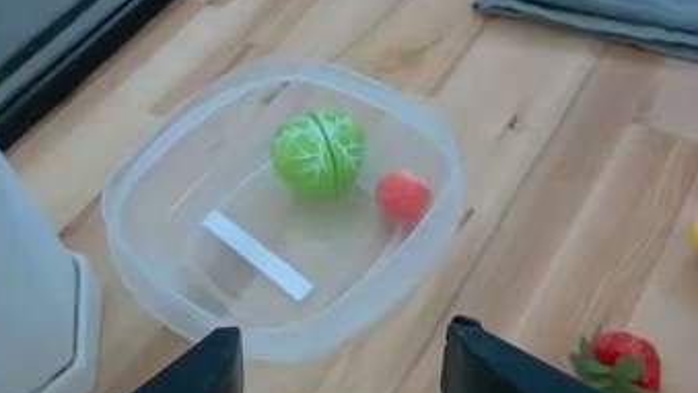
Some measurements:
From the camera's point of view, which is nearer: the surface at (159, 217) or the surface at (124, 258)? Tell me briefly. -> The surface at (124, 258), it seems.
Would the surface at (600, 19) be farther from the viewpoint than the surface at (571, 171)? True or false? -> true
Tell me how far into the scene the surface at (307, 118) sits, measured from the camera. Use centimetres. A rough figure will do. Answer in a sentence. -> It's roughly 37cm from the lens.
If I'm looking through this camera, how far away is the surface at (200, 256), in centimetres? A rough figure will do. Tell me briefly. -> Depth: 37cm.
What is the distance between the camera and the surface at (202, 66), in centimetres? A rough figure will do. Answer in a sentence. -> It's 49cm away.
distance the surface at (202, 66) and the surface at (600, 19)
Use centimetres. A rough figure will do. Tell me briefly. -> Best guess: 27cm.
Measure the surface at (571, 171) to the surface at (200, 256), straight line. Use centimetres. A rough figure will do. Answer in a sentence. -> I get 21cm.
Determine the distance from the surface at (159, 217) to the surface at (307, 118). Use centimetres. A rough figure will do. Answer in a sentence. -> The distance is about 11cm.
